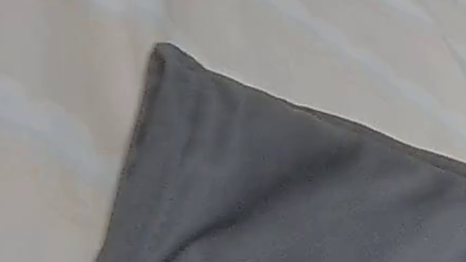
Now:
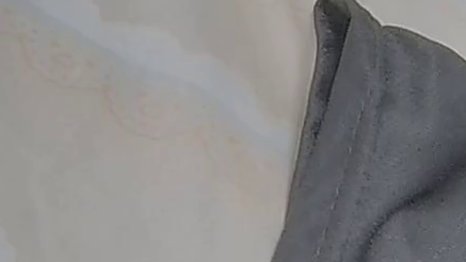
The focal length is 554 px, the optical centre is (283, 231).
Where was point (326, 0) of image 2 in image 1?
[157, 51]
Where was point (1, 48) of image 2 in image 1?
out of view
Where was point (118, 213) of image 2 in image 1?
out of view
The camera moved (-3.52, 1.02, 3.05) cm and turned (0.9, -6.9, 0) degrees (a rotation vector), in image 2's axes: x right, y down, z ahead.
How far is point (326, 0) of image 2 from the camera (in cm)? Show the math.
Match in image 1: (157, 51)
Lens distortion: too large to triangulate
Estimated depth ≈ 16.7 cm
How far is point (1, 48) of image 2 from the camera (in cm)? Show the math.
Match in image 1: out of view, so can't triangulate
Estimated depth ≈ 13.4 cm
